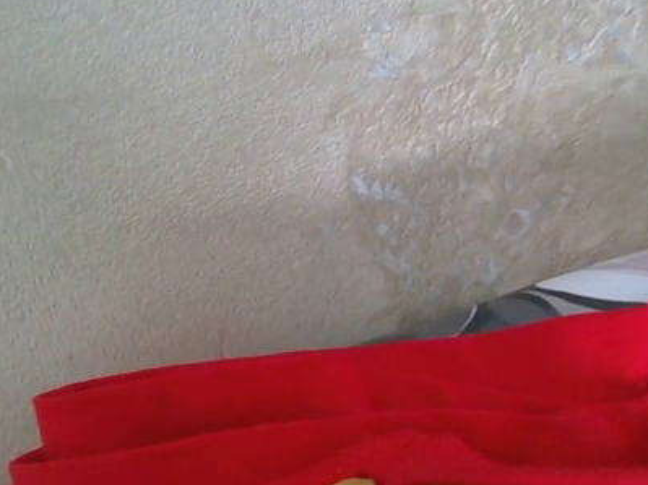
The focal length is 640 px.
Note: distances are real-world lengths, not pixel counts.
**Please compute the straight-line distance between the spot at pixel (184,68) and the spot at pixel (419,420).**
77 millimeters.

**What is the depth value of the spot at pixel (301,148)?**
127 millimeters.

**how far between the spot at pixel (278,158) and the spot at pixel (301,148)**
5 millimeters.

